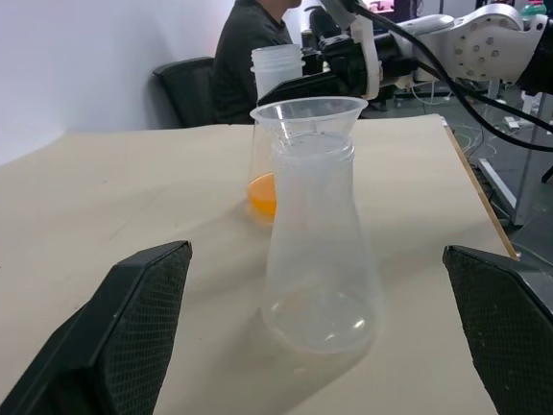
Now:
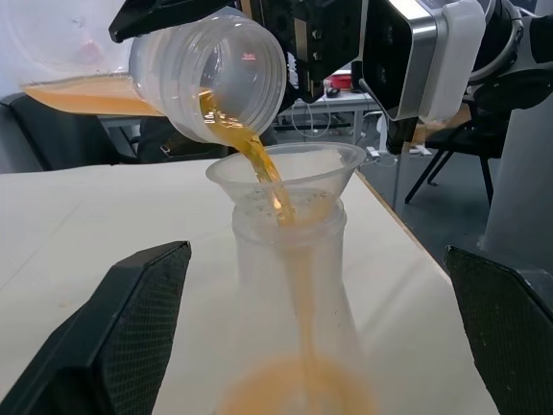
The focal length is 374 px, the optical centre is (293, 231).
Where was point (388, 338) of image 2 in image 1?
hidden
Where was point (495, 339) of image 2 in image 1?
on the gripper
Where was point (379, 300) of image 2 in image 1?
hidden
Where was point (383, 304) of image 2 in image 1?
hidden
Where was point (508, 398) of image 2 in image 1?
on the gripper
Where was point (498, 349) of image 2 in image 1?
on the gripper
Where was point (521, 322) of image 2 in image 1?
on the gripper
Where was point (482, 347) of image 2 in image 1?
on the gripper
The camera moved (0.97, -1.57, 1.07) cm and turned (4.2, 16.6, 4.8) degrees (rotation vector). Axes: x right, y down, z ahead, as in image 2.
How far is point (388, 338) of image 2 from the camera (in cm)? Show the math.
In image 1: hidden, so can't triangulate
Estimated depth ≈ 29.1 cm
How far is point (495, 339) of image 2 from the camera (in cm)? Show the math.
In image 1: it moves with the camera, so can't triangulate
Estimated depth ≈ 7.6 cm
